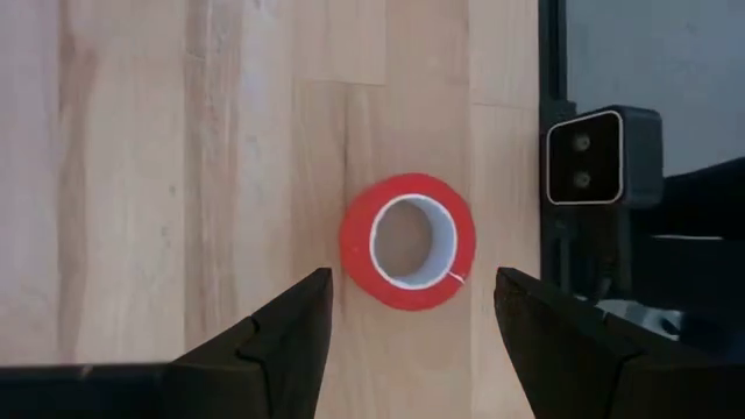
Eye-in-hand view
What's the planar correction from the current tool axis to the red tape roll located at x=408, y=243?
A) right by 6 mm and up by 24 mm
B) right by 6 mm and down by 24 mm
B
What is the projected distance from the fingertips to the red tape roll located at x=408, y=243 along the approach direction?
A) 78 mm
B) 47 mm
A
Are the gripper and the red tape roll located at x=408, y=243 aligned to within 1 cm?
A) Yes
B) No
B
